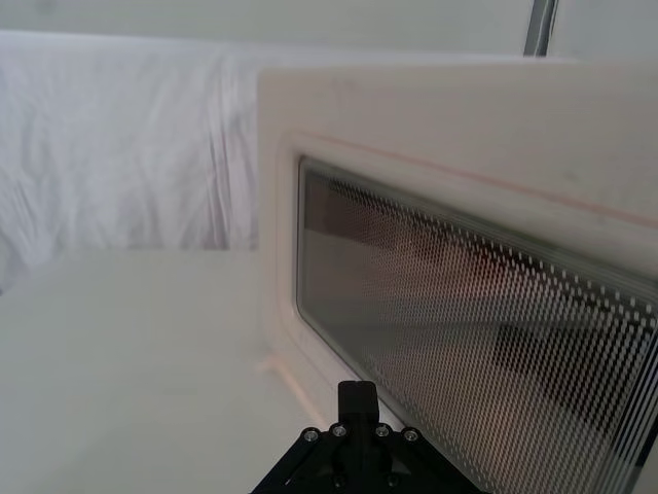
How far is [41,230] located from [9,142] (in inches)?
5.49

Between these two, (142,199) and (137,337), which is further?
(142,199)

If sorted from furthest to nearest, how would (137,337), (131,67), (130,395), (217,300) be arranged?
(131,67)
(217,300)
(137,337)
(130,395)

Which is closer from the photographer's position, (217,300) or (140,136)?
(217,300)

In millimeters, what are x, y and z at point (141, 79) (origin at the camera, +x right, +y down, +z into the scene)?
(-281, -249, 597)

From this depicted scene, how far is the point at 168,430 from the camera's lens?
0.309 meters

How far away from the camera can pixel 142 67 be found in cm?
59.2

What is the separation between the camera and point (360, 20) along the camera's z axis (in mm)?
823

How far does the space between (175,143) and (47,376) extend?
39.0cm

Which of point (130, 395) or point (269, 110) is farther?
point (130, 395)

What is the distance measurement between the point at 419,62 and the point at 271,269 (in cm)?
45.7

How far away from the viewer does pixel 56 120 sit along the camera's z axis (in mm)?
606

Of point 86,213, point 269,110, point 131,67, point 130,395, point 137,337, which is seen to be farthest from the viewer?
point 86,213

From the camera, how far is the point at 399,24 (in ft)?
2.739

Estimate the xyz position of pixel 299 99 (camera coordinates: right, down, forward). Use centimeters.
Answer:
(-2.0, -9.5, 25.9)

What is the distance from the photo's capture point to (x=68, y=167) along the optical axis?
2.064 feet

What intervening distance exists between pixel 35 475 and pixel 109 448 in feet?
0.144

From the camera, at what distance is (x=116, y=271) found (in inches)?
21.72

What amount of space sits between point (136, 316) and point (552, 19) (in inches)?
38.88

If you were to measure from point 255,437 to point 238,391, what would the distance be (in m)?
0.054

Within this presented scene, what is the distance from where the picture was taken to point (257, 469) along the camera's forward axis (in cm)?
28.0

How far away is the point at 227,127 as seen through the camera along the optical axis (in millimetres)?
632

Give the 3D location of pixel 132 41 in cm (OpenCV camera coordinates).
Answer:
(-29.1, -30.2, 58.9)
